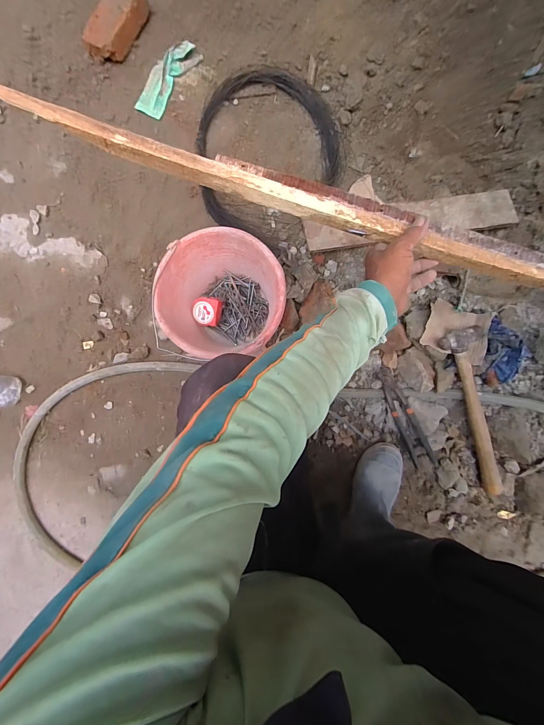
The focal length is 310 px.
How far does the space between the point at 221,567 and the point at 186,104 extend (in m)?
0.94

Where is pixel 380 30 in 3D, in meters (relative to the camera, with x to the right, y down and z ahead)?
(0.269, -0.824, 0.761)

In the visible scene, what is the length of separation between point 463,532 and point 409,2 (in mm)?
1277

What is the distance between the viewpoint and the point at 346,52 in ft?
2.46

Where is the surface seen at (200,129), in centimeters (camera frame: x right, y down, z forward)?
(-16.7, -54.3, 71.4)

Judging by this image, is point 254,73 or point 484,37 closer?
point 254,73

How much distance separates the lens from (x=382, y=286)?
0.37m

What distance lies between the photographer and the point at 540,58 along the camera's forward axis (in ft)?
2.55

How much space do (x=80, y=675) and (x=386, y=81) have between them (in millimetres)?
1094

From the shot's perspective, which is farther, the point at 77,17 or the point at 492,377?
the point at 77,17

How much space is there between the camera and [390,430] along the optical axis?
2.229ft

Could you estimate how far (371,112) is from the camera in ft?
2.45

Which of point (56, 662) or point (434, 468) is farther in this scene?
point (434, 468)

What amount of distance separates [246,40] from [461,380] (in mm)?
949

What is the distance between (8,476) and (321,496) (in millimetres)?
721

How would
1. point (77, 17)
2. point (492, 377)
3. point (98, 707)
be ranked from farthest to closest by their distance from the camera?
1. point (77, 17)
2. point (492, 377)
3. point (98, 707)

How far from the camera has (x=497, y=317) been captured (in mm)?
643

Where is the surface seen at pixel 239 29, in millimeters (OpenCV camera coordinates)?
(-79, -817, 753)

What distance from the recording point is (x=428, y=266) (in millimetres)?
451

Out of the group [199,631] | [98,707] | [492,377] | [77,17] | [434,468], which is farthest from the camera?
[77,17]

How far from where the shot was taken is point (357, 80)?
2.440 feet

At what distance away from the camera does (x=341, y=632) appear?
0.795 feet

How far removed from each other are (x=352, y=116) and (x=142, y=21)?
1.794 feet
